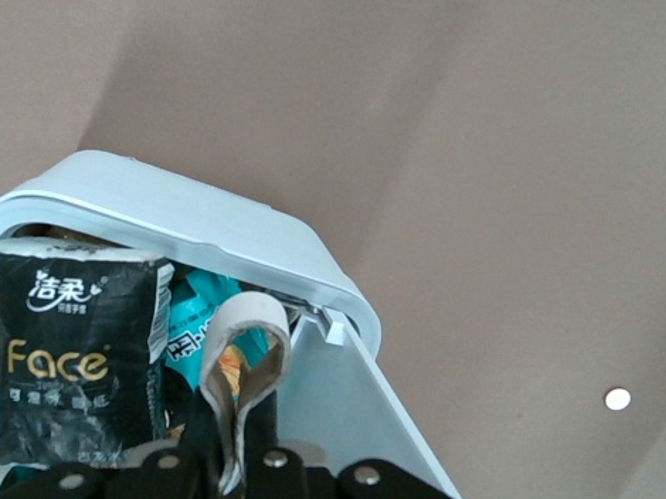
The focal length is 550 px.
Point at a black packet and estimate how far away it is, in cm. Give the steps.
Location: (84, 309)
Edge pixels: (0, 350), (163, 354)
Apparent span = √((163 − 0)² + (354 − 350)²) = 163 px
Actual span ≈ 5.1 cm
Distance from the camera = focal length × actual span ÷ apparent span = 550 × 5.1 ÷ 163 = 17.2 cm
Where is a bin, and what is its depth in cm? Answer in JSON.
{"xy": [339, 404], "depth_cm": 19.0}
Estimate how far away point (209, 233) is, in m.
0.202
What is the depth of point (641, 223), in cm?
34.2
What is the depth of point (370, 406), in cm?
17.2
